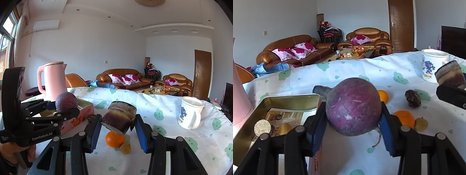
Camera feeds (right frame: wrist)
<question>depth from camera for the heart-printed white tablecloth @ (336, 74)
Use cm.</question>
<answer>39.1 centimeters</answer>
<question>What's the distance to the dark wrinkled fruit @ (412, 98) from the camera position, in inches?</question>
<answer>9.7 inches</answer>
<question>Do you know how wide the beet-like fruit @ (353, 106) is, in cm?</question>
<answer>4.3 centimeters</answer>
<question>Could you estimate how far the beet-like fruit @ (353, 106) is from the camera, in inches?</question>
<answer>3.2 inches</answer>
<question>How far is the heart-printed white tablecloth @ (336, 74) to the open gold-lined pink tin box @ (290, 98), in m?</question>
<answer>0.167 meters</answer>
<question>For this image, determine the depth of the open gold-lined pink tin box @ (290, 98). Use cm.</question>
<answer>26.0 centimeters</answer>
